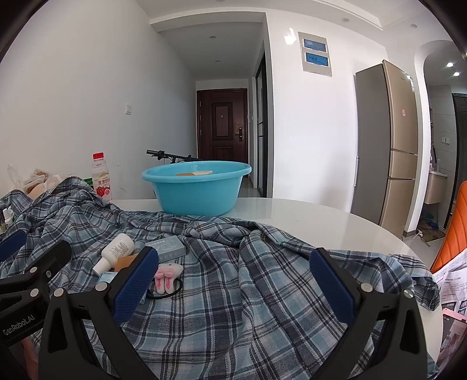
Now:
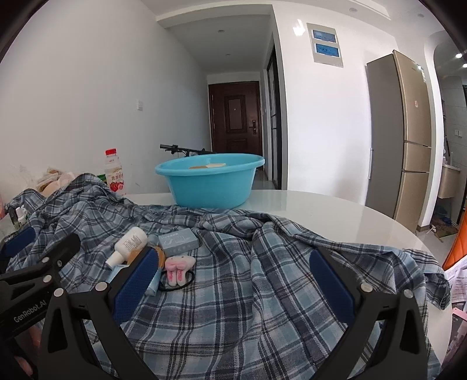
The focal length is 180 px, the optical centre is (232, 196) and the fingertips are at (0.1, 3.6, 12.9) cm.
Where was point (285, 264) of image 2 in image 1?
[273, 271]
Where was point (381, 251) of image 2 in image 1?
[368, 258]
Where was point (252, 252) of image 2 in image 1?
[240, 260]
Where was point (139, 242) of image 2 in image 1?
[126, 249]
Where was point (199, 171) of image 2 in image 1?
[186, 178]
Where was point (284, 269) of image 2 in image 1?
[272, 276]
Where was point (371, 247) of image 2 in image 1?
[358, 253]
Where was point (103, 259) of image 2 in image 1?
[90, 265]
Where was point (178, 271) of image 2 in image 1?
[166, 279]
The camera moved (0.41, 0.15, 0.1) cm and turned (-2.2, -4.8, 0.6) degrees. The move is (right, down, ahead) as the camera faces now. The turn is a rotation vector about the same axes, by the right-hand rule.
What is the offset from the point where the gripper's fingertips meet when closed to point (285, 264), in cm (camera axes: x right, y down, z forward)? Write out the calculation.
Same point in image 1: (273, 271)
Lens distortion: small
Corrected for the turn = (273, 271) rotated by (2.2, 4.8, -0.6) degrees = (289, 264)
Shift in x = 289 - 285 = 4 px, too small to triangulate
Estimated depth ≈ 22.2 cm
Right of the camera ≈ 7.1 cm
Down from the camera ≈ 9.1 cm
Offset = (right, down, depth) - fingertips = (7.1, 9.1, 22.2) - (0.1, 3.6, 12.9) = (7.0, 5.5, 9.3) cm
Would the fingertips close on that exact spot? no
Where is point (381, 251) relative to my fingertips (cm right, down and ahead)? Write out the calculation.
Same point in image 1: (368, 258)
Lens distortion: too large to triangulate
Estimated depth ≈ 16.7 cm
Right of the camera ≈ 19.5 cm
Down from the camera ≈ 7.3 cm
Offset = (right, down, depth) - fingertips = (19.5, 7.3, 16.7) - (0.1, 3.6, 12.9) = (19.4, 3.7, 3.8) cm
Would the fingertips close on that exact spot? no
